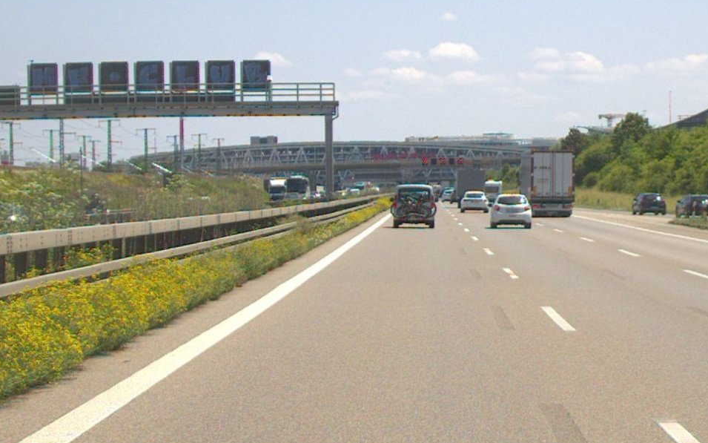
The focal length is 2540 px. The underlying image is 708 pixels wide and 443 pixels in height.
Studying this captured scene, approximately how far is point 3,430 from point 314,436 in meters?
2.00

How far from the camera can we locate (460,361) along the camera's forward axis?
22787 mm

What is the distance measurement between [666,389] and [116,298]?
6.55 m

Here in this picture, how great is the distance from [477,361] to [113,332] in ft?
10.8

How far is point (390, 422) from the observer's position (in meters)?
16.8

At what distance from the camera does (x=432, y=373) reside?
21.1m

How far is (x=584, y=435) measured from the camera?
52.2 ft

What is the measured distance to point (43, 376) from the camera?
18.5 meters

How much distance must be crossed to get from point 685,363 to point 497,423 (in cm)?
612

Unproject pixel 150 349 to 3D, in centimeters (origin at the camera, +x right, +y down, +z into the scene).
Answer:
(-191, 120, 2395)

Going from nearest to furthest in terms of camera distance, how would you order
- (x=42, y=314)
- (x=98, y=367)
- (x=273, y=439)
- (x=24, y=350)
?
1. (x=273, y=439)
2. (x=24, y=350)
3. (x=42, y=314)
4. (x=98, y=367)

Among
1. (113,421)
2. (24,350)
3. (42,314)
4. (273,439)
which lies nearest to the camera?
(273,439)

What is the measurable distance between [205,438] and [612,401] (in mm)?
4077

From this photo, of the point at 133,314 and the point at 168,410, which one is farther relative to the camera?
the point at 133,314

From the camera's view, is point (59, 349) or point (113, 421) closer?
point (113, 421)

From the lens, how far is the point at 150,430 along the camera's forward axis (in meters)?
16.2

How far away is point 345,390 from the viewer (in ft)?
63.3

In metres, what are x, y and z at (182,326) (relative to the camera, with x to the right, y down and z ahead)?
(-1.90, 1.15, 28.21)

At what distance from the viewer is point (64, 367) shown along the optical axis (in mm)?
19597

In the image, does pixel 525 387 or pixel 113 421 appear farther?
pixel 525 387

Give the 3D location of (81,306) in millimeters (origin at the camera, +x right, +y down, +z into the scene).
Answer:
(-2290, 705, 21411)

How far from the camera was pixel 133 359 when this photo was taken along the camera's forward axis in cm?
2276

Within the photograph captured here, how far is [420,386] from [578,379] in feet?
4.93
